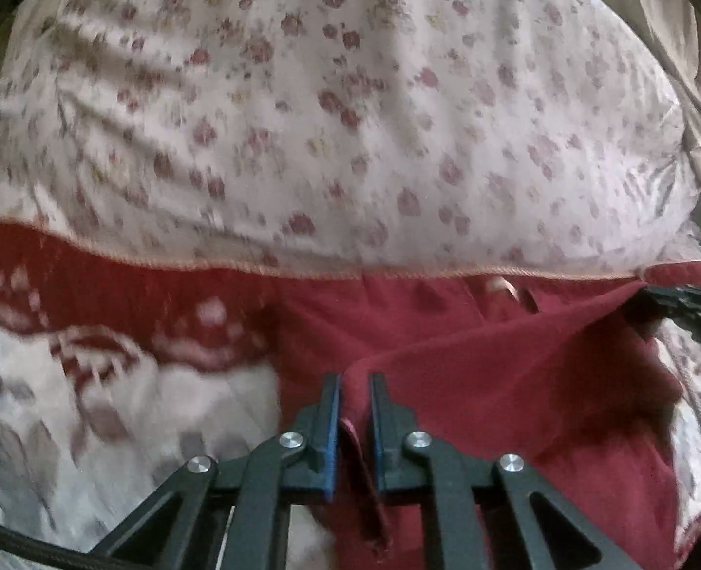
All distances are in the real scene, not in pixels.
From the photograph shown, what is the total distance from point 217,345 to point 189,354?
0.083 feet

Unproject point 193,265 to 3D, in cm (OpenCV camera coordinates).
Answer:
(-17.3, -2.3, 29.8)

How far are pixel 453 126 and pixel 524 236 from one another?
0.16m

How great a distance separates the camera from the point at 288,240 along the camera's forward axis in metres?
0.30

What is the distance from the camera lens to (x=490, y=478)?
6.0cm

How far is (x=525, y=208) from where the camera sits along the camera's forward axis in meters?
0.32

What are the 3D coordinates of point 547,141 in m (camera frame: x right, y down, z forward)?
(0.261, -0.197, 0.303)

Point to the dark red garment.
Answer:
(481, 366)

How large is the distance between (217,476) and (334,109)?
0.31 metres

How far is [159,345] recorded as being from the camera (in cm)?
22.2

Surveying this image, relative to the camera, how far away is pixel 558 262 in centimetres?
35.0

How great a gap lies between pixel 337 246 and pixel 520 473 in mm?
277

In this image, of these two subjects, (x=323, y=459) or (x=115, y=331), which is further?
(x=115, y=331)

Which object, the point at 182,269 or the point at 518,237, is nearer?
the point at 182,269

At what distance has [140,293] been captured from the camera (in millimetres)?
259

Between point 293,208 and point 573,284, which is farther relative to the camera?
point 573,284

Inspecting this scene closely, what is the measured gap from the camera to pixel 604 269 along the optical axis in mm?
372

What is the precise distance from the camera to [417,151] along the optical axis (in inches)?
11.15

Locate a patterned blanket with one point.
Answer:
(91, 415)
